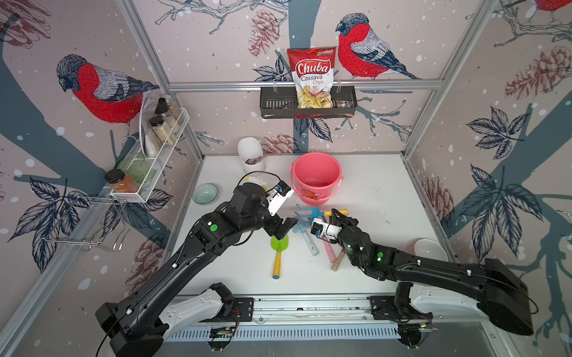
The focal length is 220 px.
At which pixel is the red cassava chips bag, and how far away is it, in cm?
(313, 77), 83.5 cm
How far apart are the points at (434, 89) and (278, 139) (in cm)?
77.3
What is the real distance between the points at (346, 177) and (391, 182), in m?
0.23
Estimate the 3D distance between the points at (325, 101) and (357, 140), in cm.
43.7
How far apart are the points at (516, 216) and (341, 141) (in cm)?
76.8
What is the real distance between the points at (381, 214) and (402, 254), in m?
0.44
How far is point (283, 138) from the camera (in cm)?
122.1
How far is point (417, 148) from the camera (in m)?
1.20
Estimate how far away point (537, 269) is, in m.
0.62
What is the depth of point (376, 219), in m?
0.99
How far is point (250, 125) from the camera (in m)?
1.16
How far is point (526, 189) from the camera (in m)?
0.64
